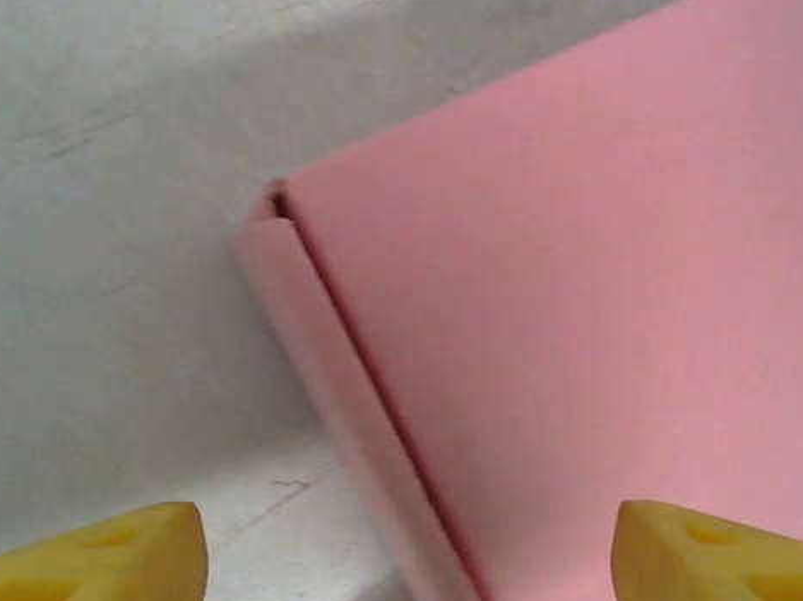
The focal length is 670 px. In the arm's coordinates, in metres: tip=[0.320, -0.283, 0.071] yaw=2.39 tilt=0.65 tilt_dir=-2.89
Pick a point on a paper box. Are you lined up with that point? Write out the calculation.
Paper box: at (636, 317)
Spot straight below the gripper: (314, 472)
Gap right in the picture ≈ 0.055 m
Gap up in the picture ≈ 0.031 m
Picture right, in the arm's axes = (cos(yaw), sin(yaw)) = (cos(2.39), sin(2.39)) = (-0.731, 0.683)
Picture up, in the arm's axes = (-sin(yaw), cos(yaw)) = (-0.683, -0.731)
Move = gap right × picture right + gap up × picture up = 0.055 × (-0.731, 0.683) + 0.031 × (-0.683, -0.731) = (-0.061, 0.015) m
Goal = tip + move = (0.320, -0.283) + (-0.061, 0.015) = (0.259, -0.268) m
Distance to move = √((-0.061)² + 0.015²) = 0.063 m
Lined up (within 0.02 m)? 0.063 ≥ 0.02, so no
